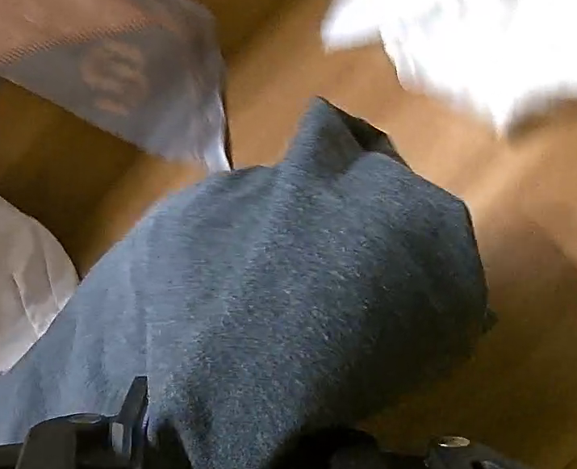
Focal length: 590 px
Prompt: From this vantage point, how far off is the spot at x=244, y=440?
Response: 90 mm

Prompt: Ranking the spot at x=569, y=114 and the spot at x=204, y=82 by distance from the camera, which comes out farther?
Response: the spot at x=204, y=82

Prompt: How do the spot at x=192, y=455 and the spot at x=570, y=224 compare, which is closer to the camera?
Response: the spot at x=192, y=455

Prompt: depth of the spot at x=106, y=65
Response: 455 mm

